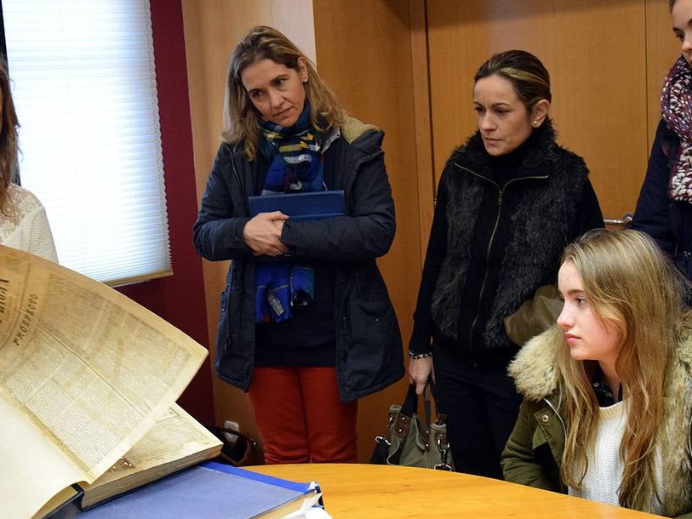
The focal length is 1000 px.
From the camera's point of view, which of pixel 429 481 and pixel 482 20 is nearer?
pixel 429 481

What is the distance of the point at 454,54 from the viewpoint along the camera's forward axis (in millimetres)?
3950

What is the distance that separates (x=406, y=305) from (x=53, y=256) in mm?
2205

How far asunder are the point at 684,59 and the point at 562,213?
49 cm

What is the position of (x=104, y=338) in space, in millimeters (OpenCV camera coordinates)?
(-362, 118, 1496)

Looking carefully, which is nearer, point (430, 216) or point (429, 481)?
point (429, 481)

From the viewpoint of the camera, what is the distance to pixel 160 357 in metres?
1.48

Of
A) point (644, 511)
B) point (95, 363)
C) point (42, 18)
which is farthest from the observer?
point (42, 18)

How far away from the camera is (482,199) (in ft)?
8.91

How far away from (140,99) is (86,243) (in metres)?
0.63

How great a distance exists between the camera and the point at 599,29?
3526mm

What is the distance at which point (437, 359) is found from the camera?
9.09ft

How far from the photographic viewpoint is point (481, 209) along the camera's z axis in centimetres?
271

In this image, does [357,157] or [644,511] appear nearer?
[644,511]

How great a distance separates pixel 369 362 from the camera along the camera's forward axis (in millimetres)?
2753

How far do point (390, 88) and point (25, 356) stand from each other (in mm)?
2718

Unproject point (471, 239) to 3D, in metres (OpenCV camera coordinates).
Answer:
(0.34, -0.05, 2.71)

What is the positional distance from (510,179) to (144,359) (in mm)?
1453

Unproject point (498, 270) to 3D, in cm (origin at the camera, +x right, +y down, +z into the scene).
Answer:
(40, 3, 265)

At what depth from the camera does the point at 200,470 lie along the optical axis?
158 centimetres

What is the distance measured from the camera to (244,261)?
2845mm

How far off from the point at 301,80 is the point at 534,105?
64cm

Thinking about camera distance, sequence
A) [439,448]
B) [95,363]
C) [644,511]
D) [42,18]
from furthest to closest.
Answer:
[42,18] > [439,448] > [644,511] > [95,363]
